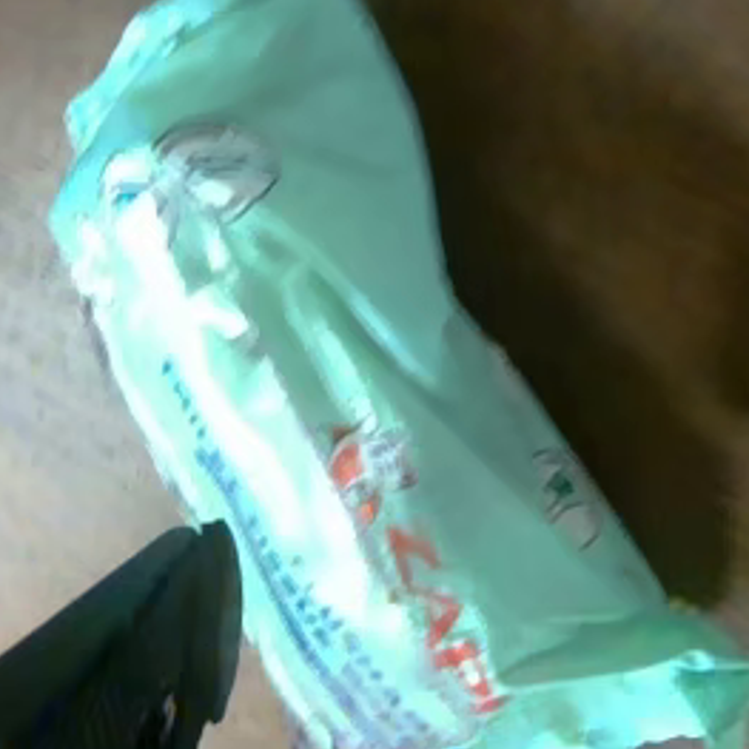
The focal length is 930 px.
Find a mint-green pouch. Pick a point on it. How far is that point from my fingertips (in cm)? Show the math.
Where the fingertips would meet: pixel (477, 587), depth ≈ 9.5 cm
Mint-green pouch: pixel (471, 636), depth ≈ 10.0 cm
Forward = object depth − fingertip depth = 10.0 − 9.5 = 0.5 cm
Right of the fingertips ≈ -0.1 cm
Down from the fingertips ≈ 0.7 cm
Distance = √(forward² + right² + down²) = √(0.5² + (-0.1)² + 0.7²) = 0.9 cm
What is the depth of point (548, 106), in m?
0.11
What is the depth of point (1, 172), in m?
0.17
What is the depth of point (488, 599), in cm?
10.1
